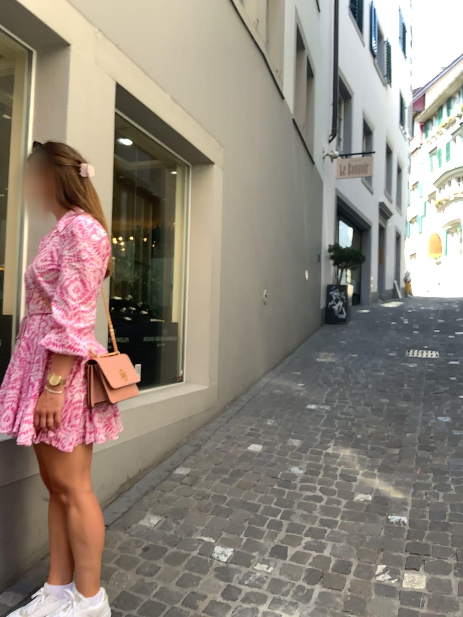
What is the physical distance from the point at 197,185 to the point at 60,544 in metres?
2.85

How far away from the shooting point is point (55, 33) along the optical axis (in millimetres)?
2307

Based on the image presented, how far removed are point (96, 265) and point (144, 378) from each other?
105 inches

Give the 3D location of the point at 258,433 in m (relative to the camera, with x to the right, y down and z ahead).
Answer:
(0.18, 0.91, 3.71)

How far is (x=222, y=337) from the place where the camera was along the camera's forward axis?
14.1ft

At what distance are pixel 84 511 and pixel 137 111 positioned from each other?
7.59 ft

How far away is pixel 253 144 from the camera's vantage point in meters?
4.86

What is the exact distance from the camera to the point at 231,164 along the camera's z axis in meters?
4.38

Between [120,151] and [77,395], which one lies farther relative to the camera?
[120,151]

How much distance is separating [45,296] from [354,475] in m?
2.14

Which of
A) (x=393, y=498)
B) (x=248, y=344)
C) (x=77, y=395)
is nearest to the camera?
(x=77, y=395)

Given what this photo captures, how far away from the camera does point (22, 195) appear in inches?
98.9

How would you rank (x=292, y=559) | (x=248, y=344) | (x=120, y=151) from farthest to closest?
(x=248, y=344)
(x=120, y=151)
(x=292, y=559)

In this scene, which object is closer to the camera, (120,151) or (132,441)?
(132,441)

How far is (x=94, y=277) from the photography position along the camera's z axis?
5.63 feet

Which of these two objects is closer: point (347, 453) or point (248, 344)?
point (347, 453)

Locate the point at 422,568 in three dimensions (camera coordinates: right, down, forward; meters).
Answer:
(0.79, 1.09, 2.16)

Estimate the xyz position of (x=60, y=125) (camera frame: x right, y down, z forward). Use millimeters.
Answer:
(-776, -818, 2340)

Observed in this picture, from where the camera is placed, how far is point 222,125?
417 centimetres

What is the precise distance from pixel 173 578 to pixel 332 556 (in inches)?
27.2

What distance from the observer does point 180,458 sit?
3.26m

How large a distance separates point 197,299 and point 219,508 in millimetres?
1757

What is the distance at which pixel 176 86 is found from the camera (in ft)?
11.1
